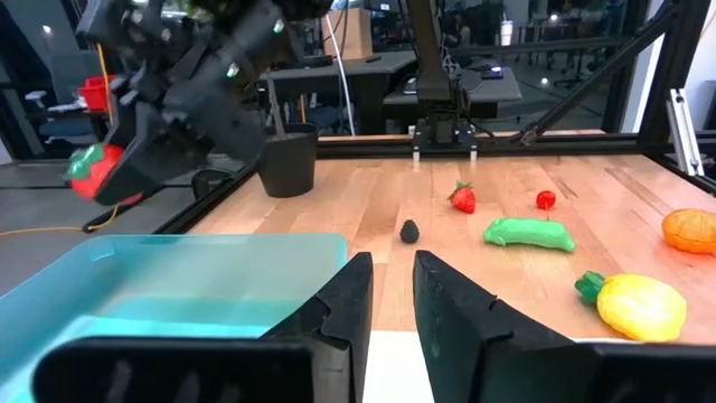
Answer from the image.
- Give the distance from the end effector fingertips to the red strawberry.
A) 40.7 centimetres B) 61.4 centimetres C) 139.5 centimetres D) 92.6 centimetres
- A
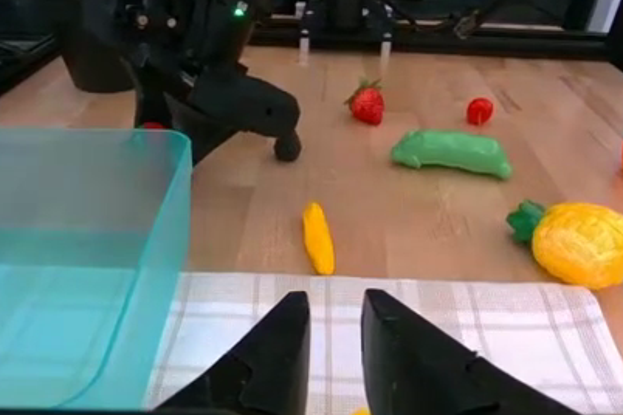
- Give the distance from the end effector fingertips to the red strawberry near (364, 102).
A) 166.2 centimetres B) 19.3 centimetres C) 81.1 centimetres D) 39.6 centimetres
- D
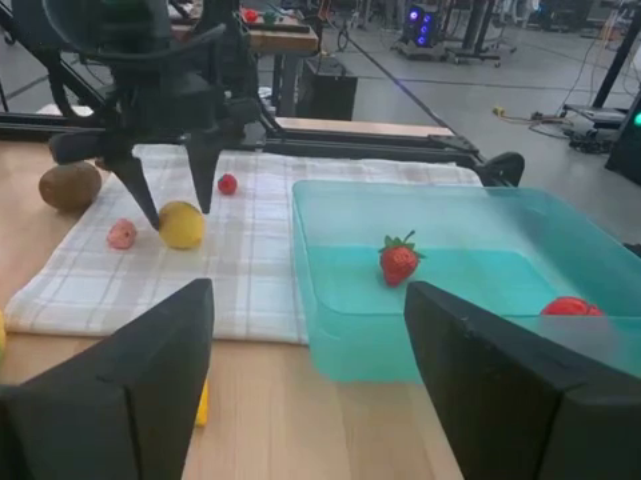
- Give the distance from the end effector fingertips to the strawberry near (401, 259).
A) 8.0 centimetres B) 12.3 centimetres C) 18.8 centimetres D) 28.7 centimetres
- D
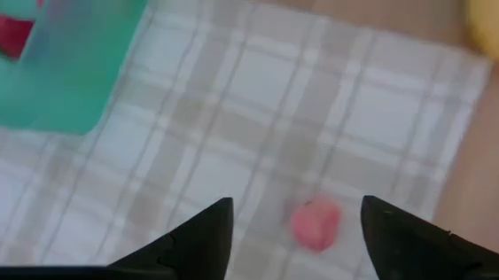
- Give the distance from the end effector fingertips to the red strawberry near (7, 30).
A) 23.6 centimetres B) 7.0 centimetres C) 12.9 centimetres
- A
